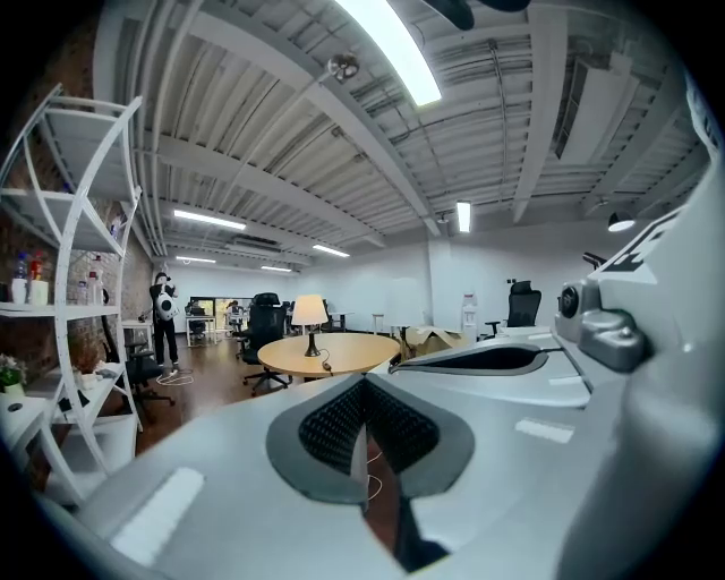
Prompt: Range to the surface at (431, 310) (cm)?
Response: 434.7 cm

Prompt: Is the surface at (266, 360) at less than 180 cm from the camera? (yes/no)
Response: yes

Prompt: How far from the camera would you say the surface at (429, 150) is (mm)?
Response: 1836 mm

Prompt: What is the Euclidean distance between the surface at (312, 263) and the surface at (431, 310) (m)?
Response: 4.714 m

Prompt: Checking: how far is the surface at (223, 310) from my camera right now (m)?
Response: 4.974 m

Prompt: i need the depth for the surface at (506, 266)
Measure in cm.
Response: 322.5 cm

